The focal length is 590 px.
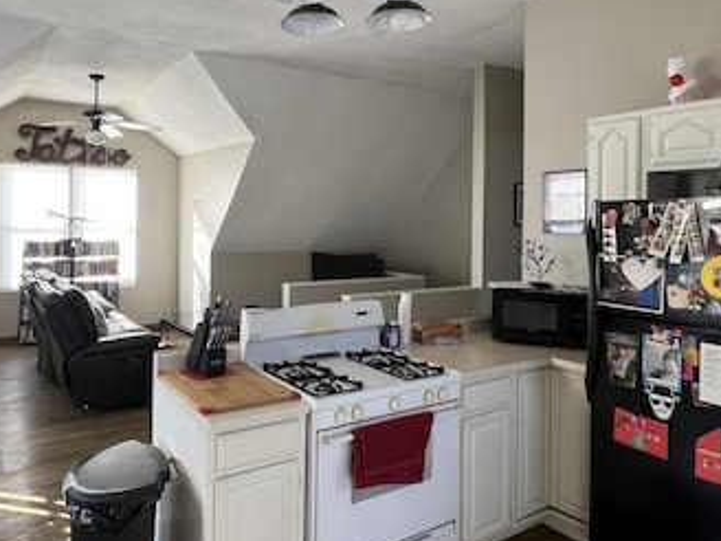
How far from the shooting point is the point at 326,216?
23.7 ft

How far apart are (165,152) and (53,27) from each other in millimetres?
3626

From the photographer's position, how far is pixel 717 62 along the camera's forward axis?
289cm

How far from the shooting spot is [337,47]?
4.71m

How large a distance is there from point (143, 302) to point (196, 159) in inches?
80.7

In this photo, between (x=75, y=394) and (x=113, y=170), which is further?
(x=113, y=170)

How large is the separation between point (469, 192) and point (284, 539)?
17.6 feet

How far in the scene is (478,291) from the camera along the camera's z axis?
3.91 meters

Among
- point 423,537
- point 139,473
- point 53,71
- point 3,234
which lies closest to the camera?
point 139,473

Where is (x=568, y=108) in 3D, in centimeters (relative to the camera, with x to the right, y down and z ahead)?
(121, -97, 351)

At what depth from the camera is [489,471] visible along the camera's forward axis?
279cm

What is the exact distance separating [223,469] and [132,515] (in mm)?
326

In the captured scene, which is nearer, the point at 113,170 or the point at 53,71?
the point at 53,71

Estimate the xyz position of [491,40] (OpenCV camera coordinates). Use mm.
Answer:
(982, -1777, 4461)

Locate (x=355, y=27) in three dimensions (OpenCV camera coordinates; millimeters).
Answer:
(-55, -1816, 4233)

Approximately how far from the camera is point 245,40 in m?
4.48

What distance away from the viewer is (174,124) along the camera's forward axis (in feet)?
21.5

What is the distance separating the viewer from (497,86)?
505 cm

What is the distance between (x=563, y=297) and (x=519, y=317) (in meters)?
0.26

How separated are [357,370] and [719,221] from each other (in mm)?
1470

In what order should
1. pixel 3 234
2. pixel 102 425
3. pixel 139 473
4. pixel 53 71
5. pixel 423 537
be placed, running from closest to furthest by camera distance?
pixel 139 473 → pixel 423 537 → pixel 102 425 → pixel 53 71 → pixel 3 234

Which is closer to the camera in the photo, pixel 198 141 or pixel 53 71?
pixel 53 71

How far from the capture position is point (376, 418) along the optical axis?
2284 millimetres
